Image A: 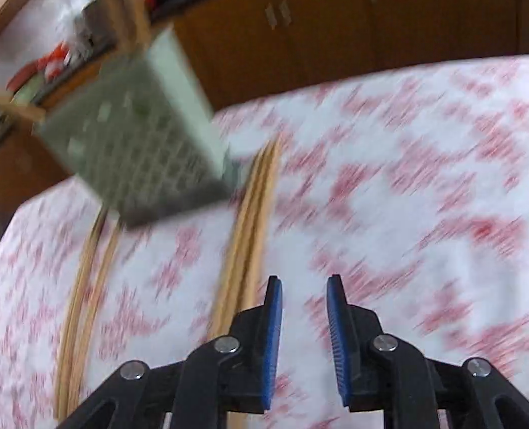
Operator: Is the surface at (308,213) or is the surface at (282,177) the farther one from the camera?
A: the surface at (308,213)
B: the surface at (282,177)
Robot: B
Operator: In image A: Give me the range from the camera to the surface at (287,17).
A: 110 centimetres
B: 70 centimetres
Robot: A
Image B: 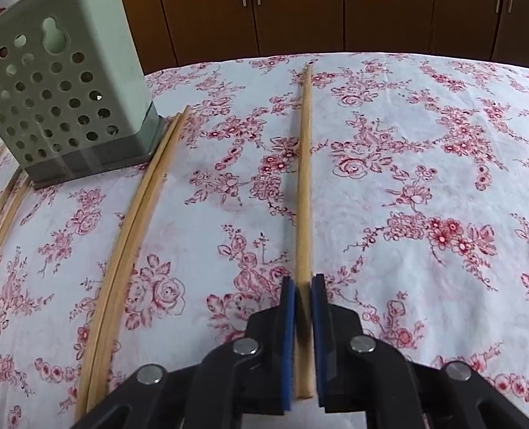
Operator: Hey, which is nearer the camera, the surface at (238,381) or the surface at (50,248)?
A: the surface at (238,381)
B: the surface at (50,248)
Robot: A
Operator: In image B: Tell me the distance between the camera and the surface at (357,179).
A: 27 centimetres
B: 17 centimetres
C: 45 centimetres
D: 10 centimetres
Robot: B
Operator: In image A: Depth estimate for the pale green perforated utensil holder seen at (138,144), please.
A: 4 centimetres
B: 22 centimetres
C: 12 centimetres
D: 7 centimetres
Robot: B
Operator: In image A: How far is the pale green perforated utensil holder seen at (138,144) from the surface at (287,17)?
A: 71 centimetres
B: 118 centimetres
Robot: B
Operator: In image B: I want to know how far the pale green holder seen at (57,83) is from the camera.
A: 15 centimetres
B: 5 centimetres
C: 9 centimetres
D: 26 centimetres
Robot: A
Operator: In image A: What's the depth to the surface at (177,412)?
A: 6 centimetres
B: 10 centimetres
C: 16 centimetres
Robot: A
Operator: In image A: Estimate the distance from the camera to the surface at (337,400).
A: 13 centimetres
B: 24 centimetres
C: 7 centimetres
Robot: A
